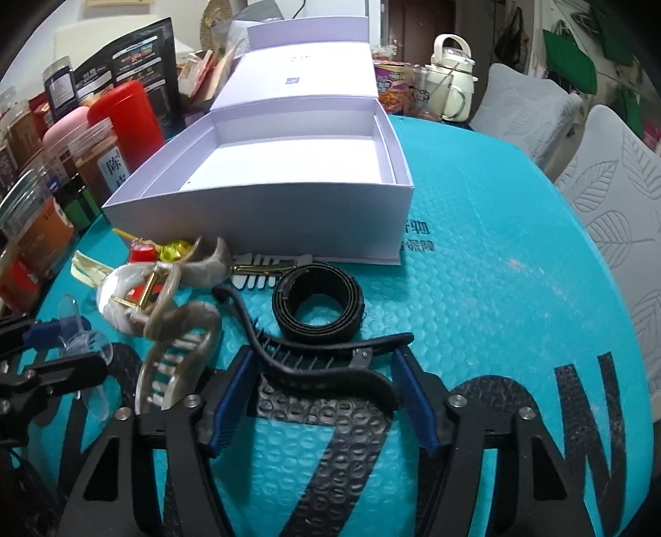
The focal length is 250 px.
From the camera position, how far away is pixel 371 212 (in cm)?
13.2

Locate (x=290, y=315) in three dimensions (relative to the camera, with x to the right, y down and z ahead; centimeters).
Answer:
(-1.5, 1.5, 11.2)

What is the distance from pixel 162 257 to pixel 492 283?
8.69 inches

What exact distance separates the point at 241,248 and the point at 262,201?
0.139 feet

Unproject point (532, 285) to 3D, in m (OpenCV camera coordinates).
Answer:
(0.155, 0.003, 0.143)

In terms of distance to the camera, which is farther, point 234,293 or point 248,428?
point 234,293

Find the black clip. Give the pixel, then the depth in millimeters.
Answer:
(331, 363), 112 millimeters

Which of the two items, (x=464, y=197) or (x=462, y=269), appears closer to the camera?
(x=462, y=269)

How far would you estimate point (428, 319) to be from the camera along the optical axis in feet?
0.44

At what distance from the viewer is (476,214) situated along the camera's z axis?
0.625 ft

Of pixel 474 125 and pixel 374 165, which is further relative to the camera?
pixel 474 125

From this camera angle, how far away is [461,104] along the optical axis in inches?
12.59

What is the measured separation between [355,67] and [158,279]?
36.5 centimetres

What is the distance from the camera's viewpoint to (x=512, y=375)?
109 mm

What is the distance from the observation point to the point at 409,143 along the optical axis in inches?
10.66

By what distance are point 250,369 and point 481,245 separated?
0.18 m

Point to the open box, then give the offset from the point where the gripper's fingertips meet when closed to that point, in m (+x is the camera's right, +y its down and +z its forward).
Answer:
(265, 207), offset (-0.034, -0.078, 0.004)

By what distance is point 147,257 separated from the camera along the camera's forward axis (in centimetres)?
13.5

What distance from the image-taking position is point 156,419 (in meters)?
0.06
